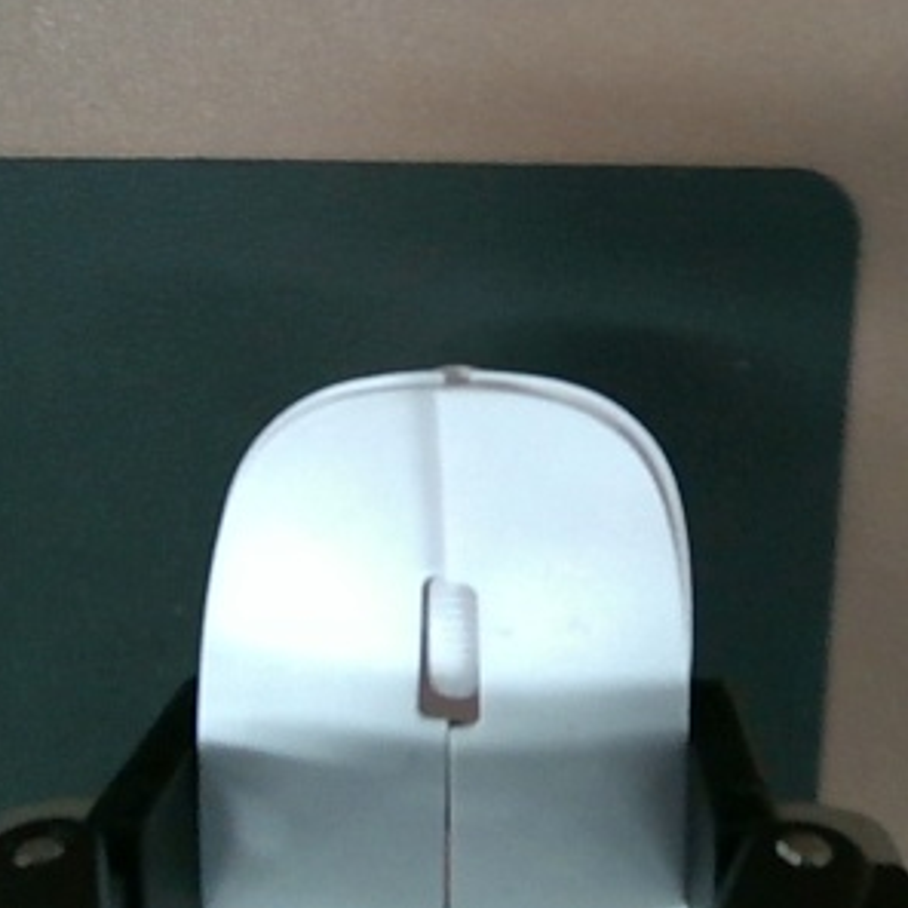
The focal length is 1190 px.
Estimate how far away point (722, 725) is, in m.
0.14
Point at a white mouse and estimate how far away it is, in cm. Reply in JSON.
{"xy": [446, 651], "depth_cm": 12.9}
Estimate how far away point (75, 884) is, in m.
0.11
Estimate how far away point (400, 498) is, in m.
0.13
